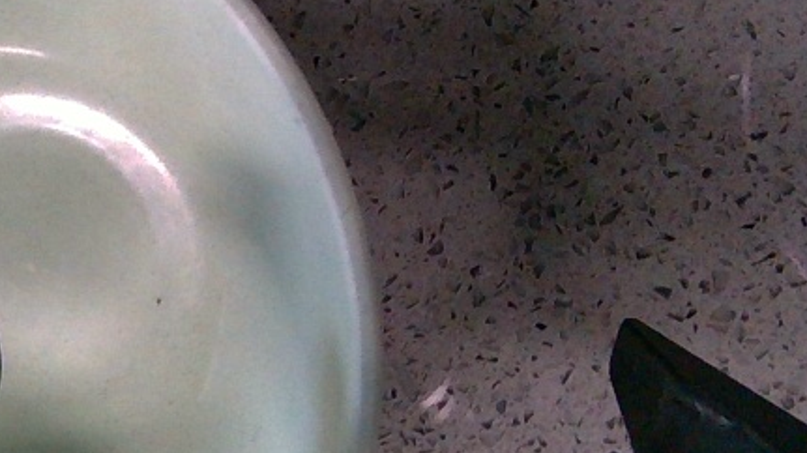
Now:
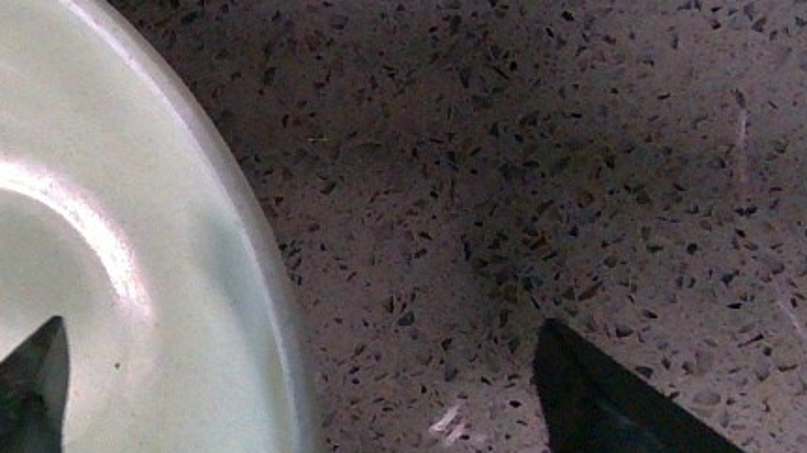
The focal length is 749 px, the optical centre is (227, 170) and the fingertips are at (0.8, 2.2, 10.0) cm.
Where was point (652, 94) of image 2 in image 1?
[666, 27]
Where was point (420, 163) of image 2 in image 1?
[446, 99]
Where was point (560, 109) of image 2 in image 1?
[579, 44]
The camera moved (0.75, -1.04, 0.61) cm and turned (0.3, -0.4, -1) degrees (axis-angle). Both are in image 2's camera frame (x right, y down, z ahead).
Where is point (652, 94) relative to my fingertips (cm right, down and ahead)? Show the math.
Match in image 1: (666, 27)
Lens distortion: small
Without the rotation = (666, 27) rotated by (-0.3, 0.4, 1) degrees = (675, 38)
Disparity in y = 38 - 94 = -56 px
Pixels from centre = 38 - 170 = -132 px
Depth = (focal length * move down - pixels from centre * move ahead) / disparity = (749 * (-1.04) - (-132) * 0.61) / (-56) = (-778.96 - (-80.52)) / (-56) = -698.44 / (-56) = 12.5 cm
Right of the camera = (x - centre x) * depth / focal length = (652 - 227) * 12.5 / 749 = 7.1 cm
Down from the camera = (y - centre y) * depth / focal length = (94 - 170) * 12.5 / 749 = -1.3 cm
From the fingertips = (right, down, depth) - fingertips = (7.1, -1.3, 12.5) - (0.8, 2.2, 10.0) = (6.3, -3.5, 2.5) cm
Would closing now pinch that exact spot? no
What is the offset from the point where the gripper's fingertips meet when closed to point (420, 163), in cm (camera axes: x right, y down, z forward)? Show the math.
Match in image 1: (446, 99)
Lens distortion: small
Without the rotation = (446, 99) rotated by (-0.3, 0.4, 1) degrees = (453, 107)
Disparity in y = 107 - 163 = -56 px
Pixels from centre = 107 - 170 = -63 px
Depth = (focal length * move down - pixels from centre * move ahead) / disparity = (749 * (-1.04) - (-63) * 0.61) / (-56) = (-778.96 - (-38.43)) / (-56) = -740.53 / (-56) = 13.2 cm
Right of the camera = (x - centre x) * depth / focal length = (420 - 227) * 13.2 / 749 = 3.4 cm
Down from the camera = (y - centre y) * depth / focal length = (163 - 170) * 13.2 / 749 = -0.1 cm
From the fingertips = (right, down, depth) - fingertips = (3.4, -0.1, 13.2) - (0.8, 2.2, 10.0) = (2.6, -2.3, 3.2) cm
Would closing now pinch that exact spot? no
